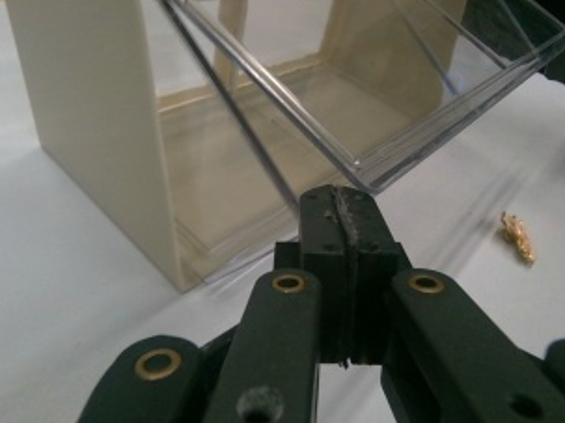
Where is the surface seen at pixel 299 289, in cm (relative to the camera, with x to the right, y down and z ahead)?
(0.3, 1.4, 7.4)

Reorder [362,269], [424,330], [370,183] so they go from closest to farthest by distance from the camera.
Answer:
[424,330]
[362,269]
[370,183]

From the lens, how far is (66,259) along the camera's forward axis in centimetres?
17.7

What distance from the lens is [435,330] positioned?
0.203 feet

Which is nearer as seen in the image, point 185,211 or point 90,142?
point 90,142

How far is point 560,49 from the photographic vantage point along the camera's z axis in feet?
0.867

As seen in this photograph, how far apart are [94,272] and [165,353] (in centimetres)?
13.0

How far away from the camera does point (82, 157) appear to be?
18.7cm

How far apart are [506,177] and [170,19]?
276 mm

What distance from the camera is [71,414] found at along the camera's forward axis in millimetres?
136

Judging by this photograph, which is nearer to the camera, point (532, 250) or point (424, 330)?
point (424, 330)

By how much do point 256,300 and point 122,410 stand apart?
0.027m

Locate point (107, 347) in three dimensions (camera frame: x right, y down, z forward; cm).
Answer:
(-6.7, 5.2, 15.4)

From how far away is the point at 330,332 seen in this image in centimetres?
8.3

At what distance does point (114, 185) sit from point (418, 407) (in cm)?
15.1

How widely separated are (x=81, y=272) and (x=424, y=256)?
0.173 metres

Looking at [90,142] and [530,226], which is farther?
[530,226]

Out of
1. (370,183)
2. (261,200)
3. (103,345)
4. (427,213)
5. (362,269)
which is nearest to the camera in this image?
(362,269)

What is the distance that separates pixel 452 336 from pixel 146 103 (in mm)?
113

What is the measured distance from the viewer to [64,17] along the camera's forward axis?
5.70 inches

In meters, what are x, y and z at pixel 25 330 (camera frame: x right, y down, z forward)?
(-0.096, 0.045, 0.152)

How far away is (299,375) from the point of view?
0.053 m

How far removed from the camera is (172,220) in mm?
156
